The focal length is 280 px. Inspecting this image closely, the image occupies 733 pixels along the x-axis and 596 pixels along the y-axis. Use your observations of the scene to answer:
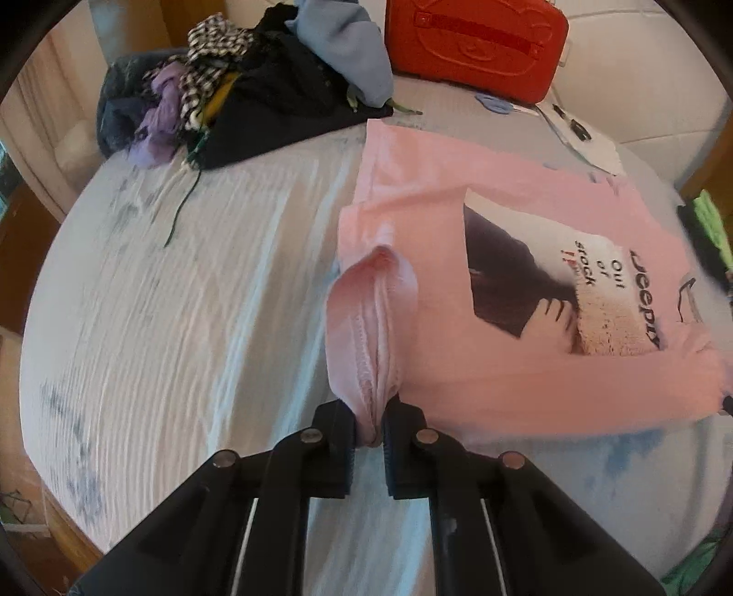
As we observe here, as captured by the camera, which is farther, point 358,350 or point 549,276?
point 549,276

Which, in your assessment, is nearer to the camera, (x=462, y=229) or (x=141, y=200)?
(x=462, y=229)

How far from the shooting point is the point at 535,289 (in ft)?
0.652

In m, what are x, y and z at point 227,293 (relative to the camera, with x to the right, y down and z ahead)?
(-0.109, -0.013, 0.198)

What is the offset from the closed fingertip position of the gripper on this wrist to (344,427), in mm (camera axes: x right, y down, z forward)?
(-8, 4, -44)

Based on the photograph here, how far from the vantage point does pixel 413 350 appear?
0.168 m

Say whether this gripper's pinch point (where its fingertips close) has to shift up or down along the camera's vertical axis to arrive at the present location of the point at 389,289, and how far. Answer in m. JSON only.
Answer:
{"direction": "up", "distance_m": 0.044}

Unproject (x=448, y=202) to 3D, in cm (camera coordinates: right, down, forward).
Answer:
(7.0, -9.4, 22.6)

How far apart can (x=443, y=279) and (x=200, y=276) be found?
193 mm

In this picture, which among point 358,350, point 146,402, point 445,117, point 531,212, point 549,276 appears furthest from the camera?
point 445,117

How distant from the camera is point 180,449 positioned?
0.150 meters

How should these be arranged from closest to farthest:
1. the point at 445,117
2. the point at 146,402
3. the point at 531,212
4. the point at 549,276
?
the point at 146,402 < the point at 549,276 < the point at 531,212 < the point at 445,117

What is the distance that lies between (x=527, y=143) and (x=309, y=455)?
1.425ft

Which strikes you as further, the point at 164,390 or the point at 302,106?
the point at 302,106

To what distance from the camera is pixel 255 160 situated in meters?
0.260

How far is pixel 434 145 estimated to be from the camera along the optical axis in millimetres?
266

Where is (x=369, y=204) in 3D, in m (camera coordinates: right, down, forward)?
(0.001, -0.087, 0.220)

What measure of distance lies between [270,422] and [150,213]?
26.7 centimetres

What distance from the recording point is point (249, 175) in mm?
250

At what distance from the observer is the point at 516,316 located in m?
0.187

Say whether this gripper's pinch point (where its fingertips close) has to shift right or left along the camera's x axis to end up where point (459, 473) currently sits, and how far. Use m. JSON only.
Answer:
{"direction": "right", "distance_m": 0.023}

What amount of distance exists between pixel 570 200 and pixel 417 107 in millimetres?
239

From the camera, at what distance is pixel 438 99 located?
1.088ft

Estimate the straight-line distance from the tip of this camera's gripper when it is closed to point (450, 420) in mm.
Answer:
61

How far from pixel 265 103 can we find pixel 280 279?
0.692 ft

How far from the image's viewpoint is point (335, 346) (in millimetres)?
113

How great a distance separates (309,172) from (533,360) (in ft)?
0.843
